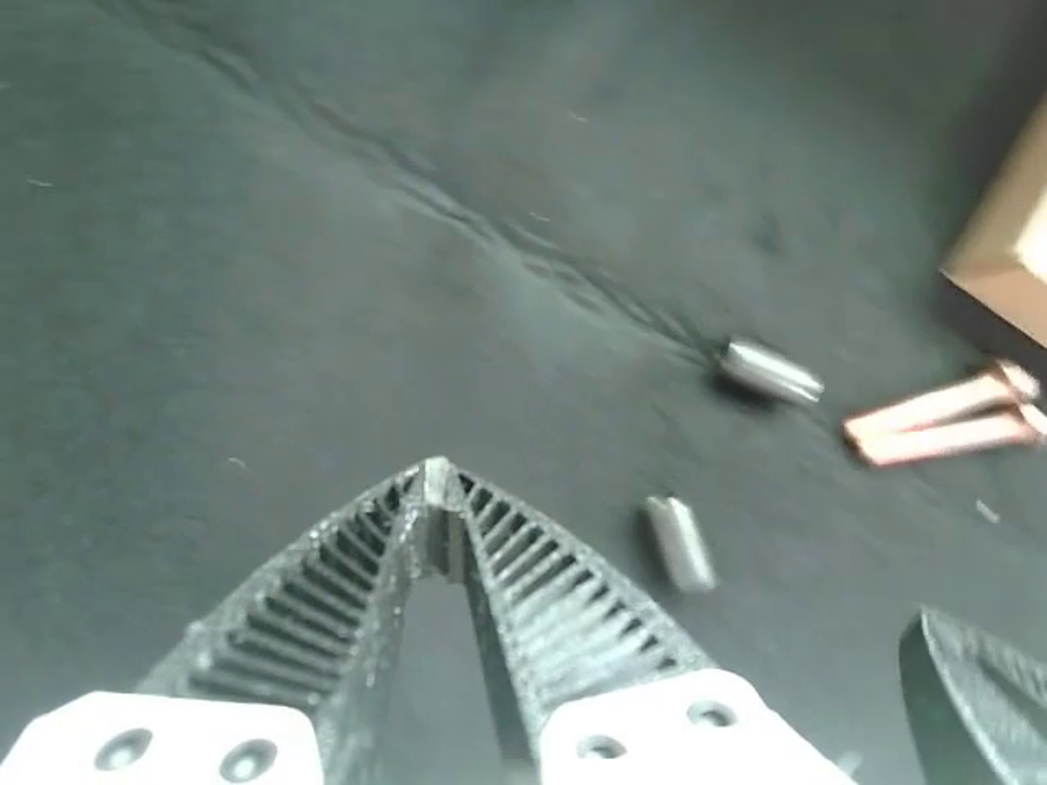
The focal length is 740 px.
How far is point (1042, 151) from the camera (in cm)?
30.0
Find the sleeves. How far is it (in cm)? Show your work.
Pixel: (679, 545)
Endpoints: (662, 498), (699, 592)
Size in pixels = √((699 - 662)² + (592 - 498)²) = 101 px
True size ≈ 3.6 cm
Depth = focal length × true size / size in pixels = 740 × 3.6 / 101 = 26.4 cm
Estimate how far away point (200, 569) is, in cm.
26.3
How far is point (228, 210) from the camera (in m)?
0.271
